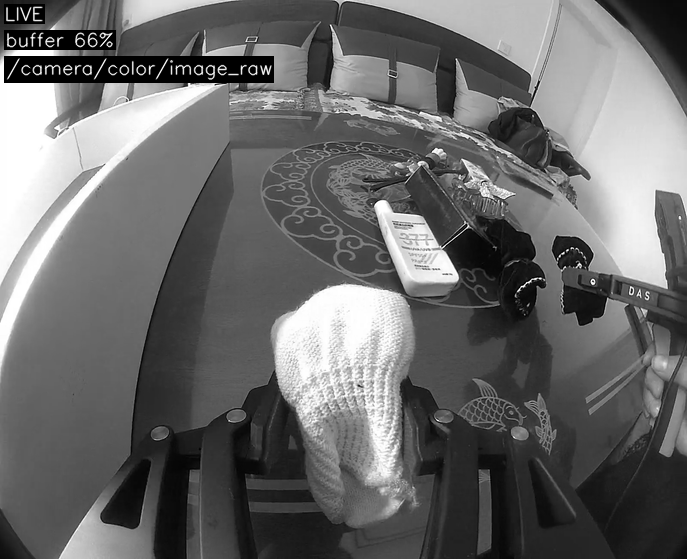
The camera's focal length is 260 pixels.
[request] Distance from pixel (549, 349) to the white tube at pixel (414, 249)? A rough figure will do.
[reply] approx 7 inches
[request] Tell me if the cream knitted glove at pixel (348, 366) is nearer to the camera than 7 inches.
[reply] Yes
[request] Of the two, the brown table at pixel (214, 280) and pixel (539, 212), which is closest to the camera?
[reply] The nearer one is the brown table at pixel (214, 280).
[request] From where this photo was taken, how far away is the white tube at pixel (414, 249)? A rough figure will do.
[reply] It's roughly 8 inches from the lens.
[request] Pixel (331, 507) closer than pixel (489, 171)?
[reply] Yes
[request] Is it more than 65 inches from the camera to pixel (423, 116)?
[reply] No
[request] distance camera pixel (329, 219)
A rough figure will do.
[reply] Somewhere near 9 inches.
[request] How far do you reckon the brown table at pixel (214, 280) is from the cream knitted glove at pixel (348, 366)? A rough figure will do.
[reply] Roughly 5 inches in a straight line.
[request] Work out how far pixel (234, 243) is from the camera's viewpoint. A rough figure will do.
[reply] It's about 8 inches away.
